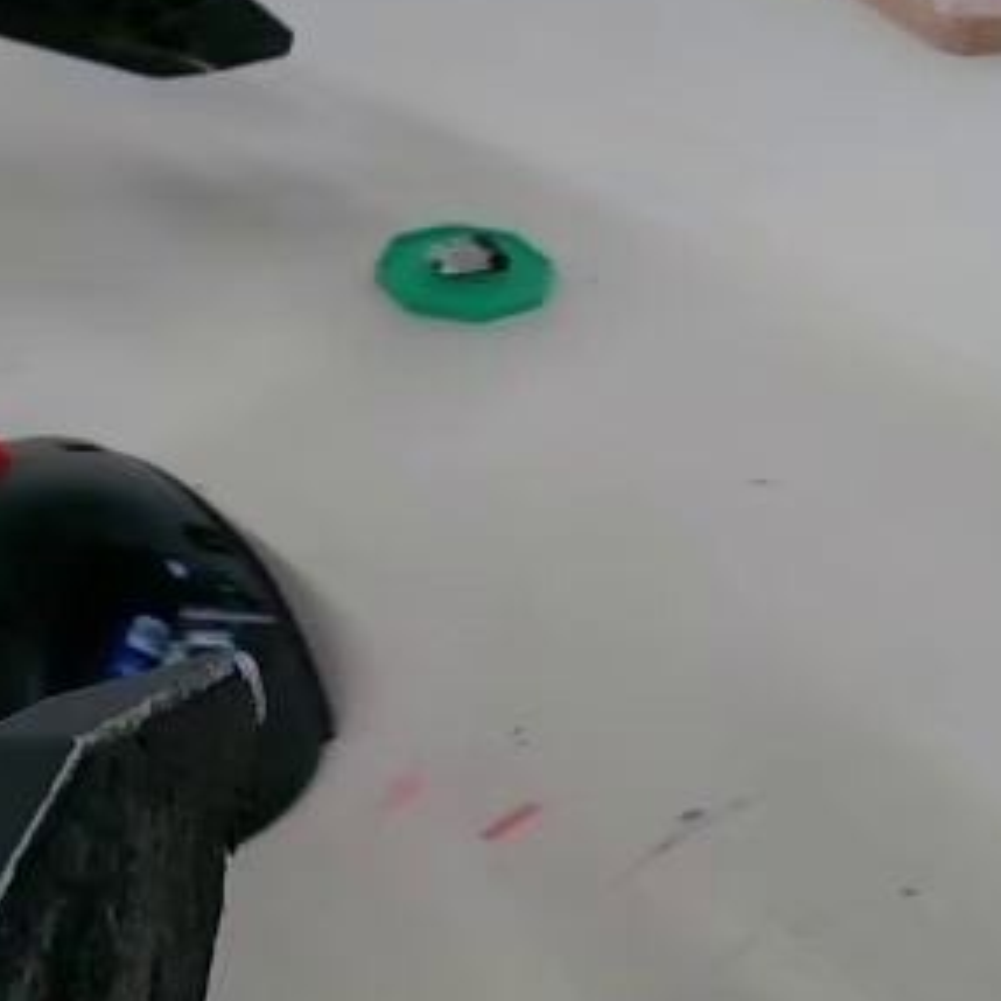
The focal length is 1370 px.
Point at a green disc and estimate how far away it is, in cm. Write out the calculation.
Location: (463, 271)
Edge pixels: (376, 273), (551, 273)
Apparent span = 551 - 376 = 175 px
Physical span ≈ 4.6 cm
Distance = focal length × physical span / apparent span = 1370 × 4.6 / 175 = 36.0 cm
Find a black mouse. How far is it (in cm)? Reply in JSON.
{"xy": [26, 568], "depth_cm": 23.2}
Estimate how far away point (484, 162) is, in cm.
42.0
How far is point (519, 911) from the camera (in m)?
0.216
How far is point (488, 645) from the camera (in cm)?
26.2
